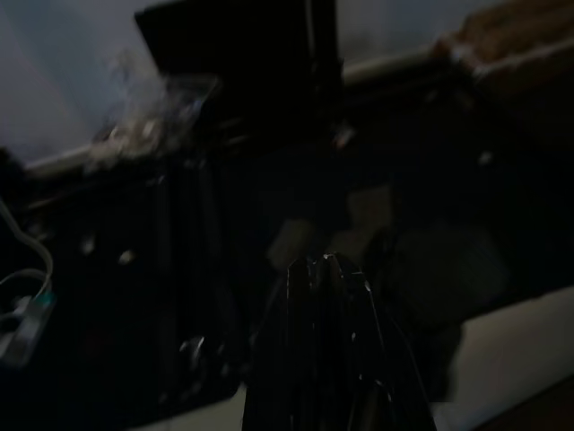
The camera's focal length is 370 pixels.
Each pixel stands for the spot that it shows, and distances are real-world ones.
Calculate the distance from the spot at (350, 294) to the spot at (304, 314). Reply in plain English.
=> The 3D distance between the spot at (350, 294) and the spot at (304, 314) comes to 1.3 cm.
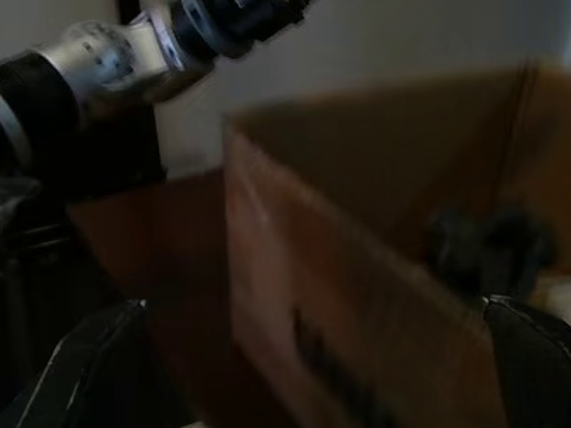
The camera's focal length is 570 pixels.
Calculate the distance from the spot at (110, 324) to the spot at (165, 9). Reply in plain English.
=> The 3D distance between the spot at (110, 324) and the spot at (165, 9) comes to 32.2 cm.
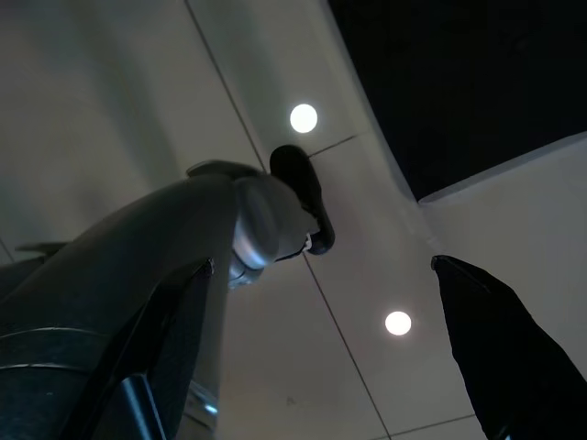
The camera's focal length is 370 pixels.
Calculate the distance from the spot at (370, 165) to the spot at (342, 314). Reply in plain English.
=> The 3D distance between the spot at (370, 165) and the spot at (342, 314) comes to 26.8 cm.
